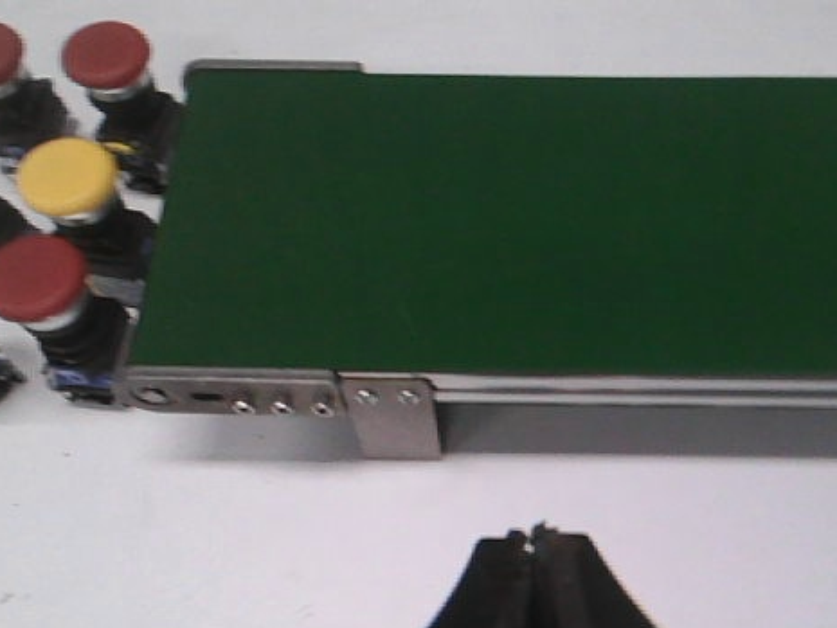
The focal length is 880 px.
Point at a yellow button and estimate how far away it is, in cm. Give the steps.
Position in the image: (67, 175)
Endpoints: (17, 178), (116, 178)
Apparent span = 116 - 17 = 99 px
Real span: about 3.8 cm
Distance = focal length * real span / apparent span = 880 * 3.8 / 99 = 33.8 cm
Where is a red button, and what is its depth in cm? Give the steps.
Position in the image: (107, 53)
Endpoints: (62, 55), (148, 55)
Apparent span = 148 - 62 = 86 px
Real span: about 3.6 cm
Distance = focal length * real span / apparent span = 880 * 3.6 / 86 = 36.8 cm
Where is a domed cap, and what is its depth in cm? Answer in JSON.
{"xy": [35, 278], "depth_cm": 33.1}
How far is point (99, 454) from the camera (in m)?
0.381
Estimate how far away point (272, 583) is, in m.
0.357
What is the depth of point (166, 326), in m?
0.330
